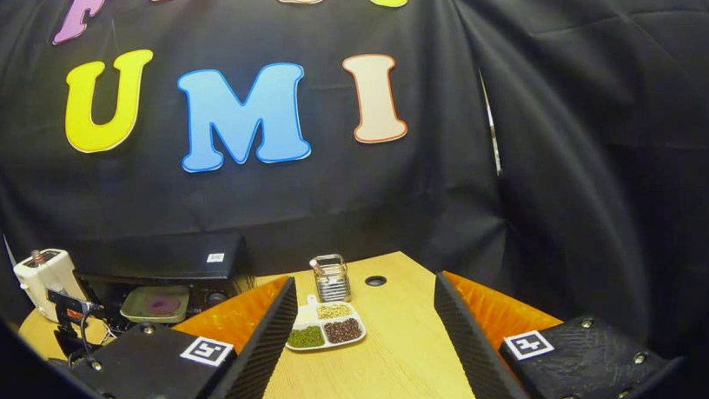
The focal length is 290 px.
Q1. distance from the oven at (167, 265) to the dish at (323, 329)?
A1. 29.7 centimeters.

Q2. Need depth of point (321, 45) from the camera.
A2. 61.3 centimeters.

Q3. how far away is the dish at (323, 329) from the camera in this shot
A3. 45.5 centimeters.

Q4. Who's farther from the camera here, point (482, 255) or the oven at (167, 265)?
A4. Point (482, 255).

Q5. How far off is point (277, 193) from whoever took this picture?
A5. 64.5 centimeters.

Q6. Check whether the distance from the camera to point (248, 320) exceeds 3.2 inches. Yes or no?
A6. Yes.

